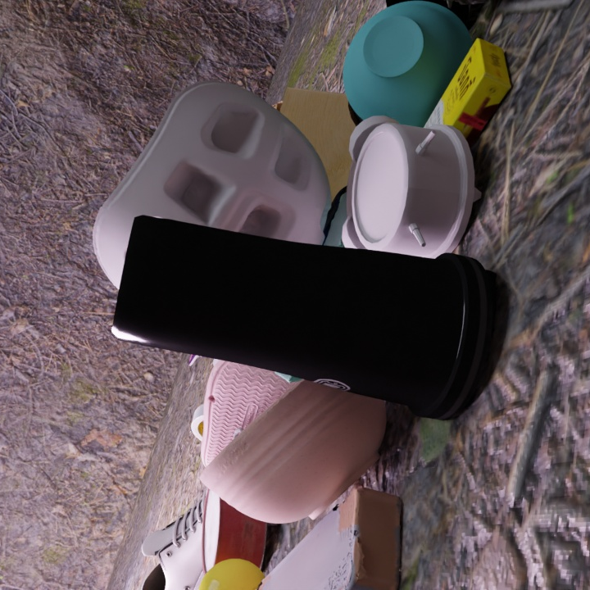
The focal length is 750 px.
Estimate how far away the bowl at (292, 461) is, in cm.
54.8
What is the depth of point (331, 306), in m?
0.403
